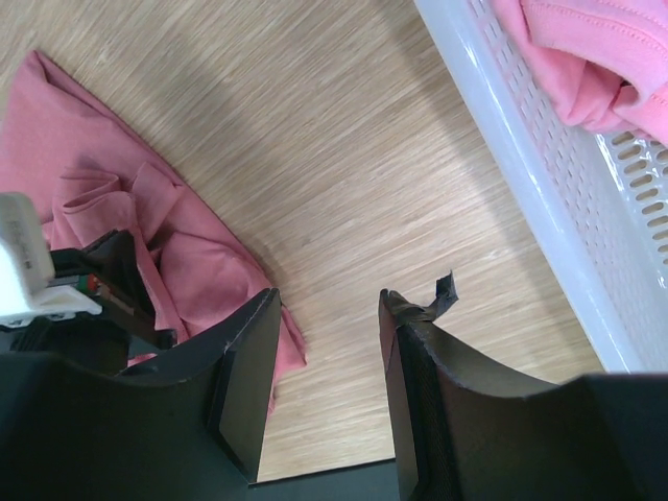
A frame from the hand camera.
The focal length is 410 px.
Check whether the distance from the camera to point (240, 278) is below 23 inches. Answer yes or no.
yes
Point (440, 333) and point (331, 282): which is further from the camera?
point (331, 282)
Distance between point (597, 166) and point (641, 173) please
1.1 inches
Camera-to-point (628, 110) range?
7.5 inches
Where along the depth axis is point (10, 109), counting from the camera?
13.0 inches
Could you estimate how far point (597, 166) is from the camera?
8.9 inches
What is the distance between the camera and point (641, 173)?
9.0 inches
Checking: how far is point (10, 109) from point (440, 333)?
15.5 inches
